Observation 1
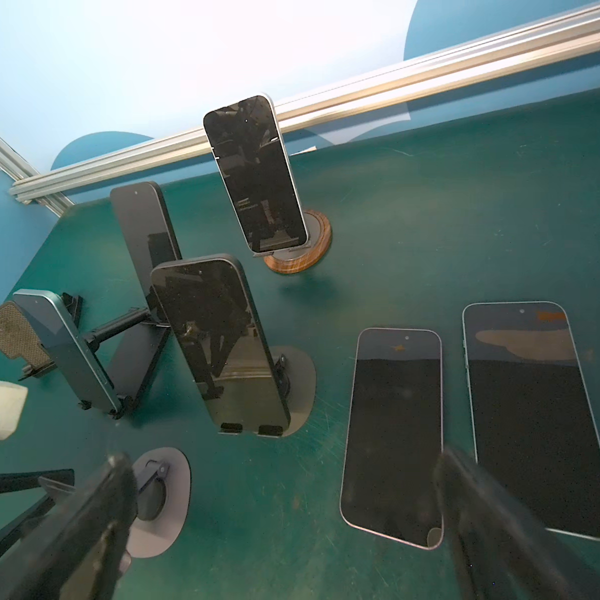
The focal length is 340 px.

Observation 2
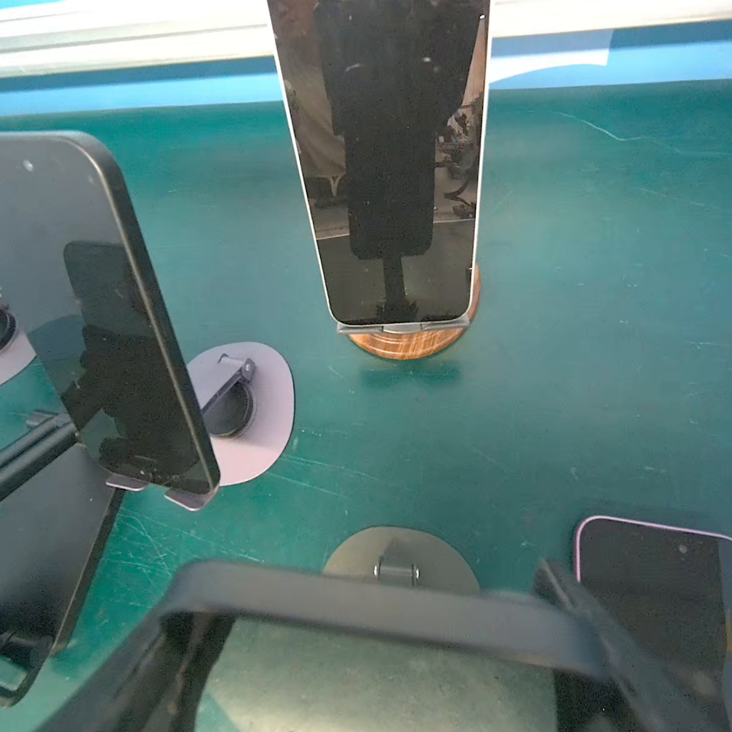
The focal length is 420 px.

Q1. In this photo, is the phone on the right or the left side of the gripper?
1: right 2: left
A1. 2

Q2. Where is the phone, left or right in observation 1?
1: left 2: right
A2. 2

